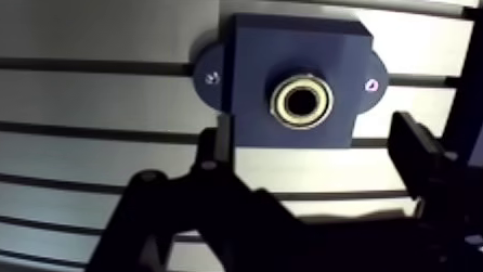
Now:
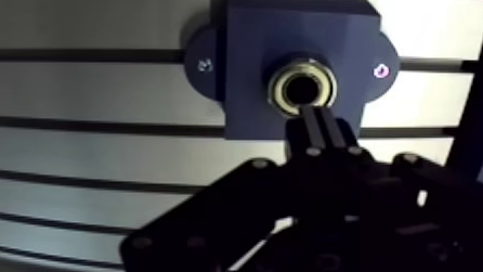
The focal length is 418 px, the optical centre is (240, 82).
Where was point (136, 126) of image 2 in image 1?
[144, 134]
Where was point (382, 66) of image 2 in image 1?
[373, 81]
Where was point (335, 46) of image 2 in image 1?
[331, 62]
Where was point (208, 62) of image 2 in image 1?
[215, 75]
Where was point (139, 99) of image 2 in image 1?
[148, 108]
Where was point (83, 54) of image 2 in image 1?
[97, 66]
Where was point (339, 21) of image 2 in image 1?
[335, 40]
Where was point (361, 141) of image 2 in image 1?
[352, 150]
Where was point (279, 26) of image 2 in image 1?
[283, 44]
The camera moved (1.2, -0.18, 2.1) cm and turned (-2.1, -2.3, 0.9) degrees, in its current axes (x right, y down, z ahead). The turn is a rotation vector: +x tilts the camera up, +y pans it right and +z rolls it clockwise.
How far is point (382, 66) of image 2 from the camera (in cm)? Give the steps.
Same point in image 1: (373, 81)
Lens distortion: too large to triangulate
Depth ~ 22.2 cm
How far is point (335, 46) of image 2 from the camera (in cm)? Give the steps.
Same point in image 1: (331, 62)
Lens distortion: small
Without the rotation = (331, 62) rotated by (2.1, 2.3, -0.9) degrees = (349, 45)
Disparity in x = 349 - 335 = 14 px
Pixels from centre = 349 - 240 = 109 px
Depth = (focal length * move right - pixels from centre * move ahead) / disparity = (418 * 1.2 - 109 * 2.1) / 14 = (501.6 - 228.9) / 14 = 272.7 / 14 = 19.5 cm
